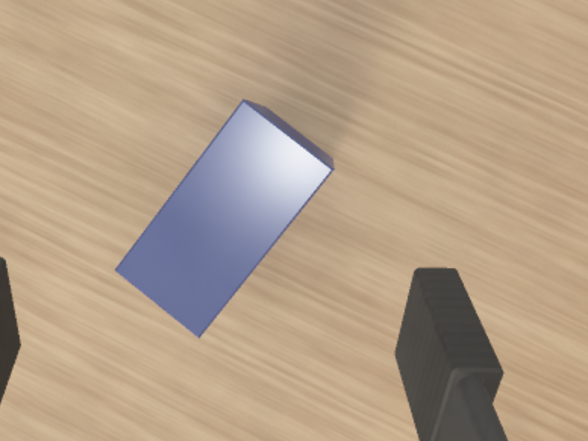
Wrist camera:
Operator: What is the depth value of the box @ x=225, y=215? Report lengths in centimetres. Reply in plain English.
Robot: By my estimate, the box @ x=225, y=215 is 22.1 centimeters from the camera.
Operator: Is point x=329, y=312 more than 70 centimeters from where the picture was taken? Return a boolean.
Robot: False
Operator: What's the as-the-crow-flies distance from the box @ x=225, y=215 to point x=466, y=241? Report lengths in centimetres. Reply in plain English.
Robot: A straight line from the box @ x=225, y=215 to point x=466, y=241 would be 12.6 centimeters long.
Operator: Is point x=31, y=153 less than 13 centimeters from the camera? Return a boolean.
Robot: False
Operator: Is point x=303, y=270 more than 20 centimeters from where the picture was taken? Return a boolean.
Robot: True
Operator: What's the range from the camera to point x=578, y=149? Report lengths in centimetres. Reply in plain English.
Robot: Point x=578, y=149 appears at a camera distance of 29.4 centimeters.
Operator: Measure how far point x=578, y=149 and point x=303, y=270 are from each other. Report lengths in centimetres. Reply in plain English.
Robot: The estimated distance from point x=303, y=270 to point x=578, y=149 is 12.6 centimeters.
